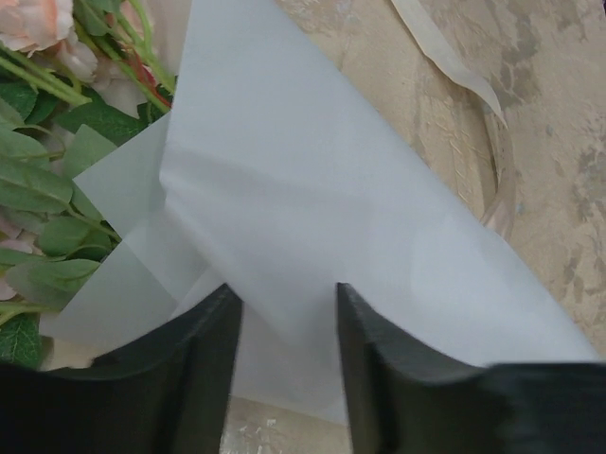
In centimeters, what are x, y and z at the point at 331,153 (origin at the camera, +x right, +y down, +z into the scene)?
(1.0, -3.3, 16.1)

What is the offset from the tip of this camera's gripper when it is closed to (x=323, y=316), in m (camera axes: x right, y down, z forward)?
(0.014, 0.010, 0.000)

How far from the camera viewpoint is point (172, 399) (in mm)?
73

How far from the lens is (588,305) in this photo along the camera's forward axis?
26.5 centimetres

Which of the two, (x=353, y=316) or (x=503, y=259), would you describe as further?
(x=503, y=259)

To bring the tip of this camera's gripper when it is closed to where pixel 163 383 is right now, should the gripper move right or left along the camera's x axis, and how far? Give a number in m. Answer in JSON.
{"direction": "left", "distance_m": 0.019}

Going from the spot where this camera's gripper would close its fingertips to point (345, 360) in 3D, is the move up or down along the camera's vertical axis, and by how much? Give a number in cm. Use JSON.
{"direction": "down", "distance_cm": 2.0}

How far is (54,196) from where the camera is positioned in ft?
0.576

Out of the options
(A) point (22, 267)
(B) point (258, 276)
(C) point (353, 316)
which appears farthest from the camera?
(A) point (22, 267)

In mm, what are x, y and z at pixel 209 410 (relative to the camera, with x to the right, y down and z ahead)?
(-27, 50, 101)

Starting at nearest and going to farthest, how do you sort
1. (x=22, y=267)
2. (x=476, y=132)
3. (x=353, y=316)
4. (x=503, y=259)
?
(x=353, y=316) < (x=22, y=267) < (x=503, y=259) < (x=476, y=132)

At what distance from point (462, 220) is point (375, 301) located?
6.4cm

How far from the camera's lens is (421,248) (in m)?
0.170

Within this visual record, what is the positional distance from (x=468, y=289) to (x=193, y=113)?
5.79 inches

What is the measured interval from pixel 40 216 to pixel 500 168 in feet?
0.941

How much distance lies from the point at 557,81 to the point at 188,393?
1.101 ft

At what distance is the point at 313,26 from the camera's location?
250mm

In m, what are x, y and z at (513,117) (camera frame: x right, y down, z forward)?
(0.153, -0.084, 0.273)

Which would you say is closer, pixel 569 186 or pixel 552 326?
pixel 552 326

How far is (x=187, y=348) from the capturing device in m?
0.084

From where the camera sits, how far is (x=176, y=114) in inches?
5.34

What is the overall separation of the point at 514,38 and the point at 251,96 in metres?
0.244

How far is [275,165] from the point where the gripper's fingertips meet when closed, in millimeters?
51

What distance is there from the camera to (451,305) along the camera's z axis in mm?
174

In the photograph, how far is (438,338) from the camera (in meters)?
0.171

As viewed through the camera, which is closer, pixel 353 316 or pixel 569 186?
pixel 353 316

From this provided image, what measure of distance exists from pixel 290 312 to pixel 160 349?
66 millimetres
